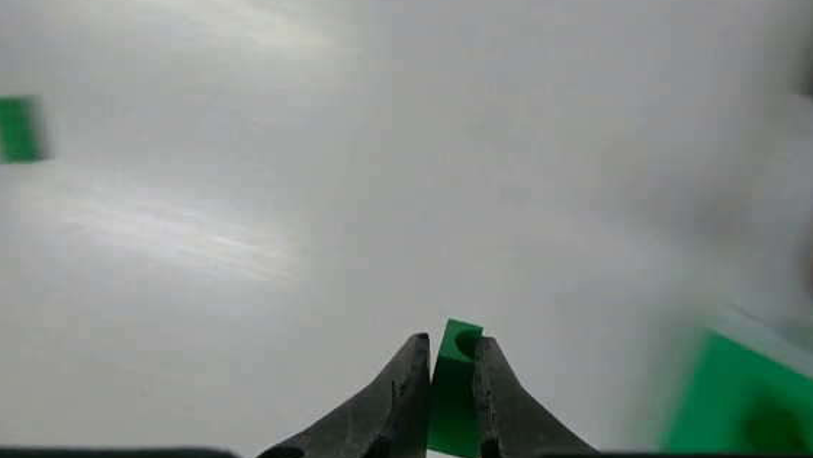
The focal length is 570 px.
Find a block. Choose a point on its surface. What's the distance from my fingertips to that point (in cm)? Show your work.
Where the fingertips would meet: at (452, 348), depth ≈ 14.9 cm
Block: at (453, 429), depth ≈ 13.9 cm
Ahead = object depth - fingertip depth = 13.9 - 14.9 = -1.0 cm
Right of the fingertips ≈ 0.1 cm
Down from the fingertips ≈ 1.9 cm
Distance = √(ahead² + right² + down²) = √((-1.0)² + 0.1² + 1.9²) = 2.1 cm
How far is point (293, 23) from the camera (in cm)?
27.1
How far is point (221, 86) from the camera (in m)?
0.28
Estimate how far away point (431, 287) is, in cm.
31.0
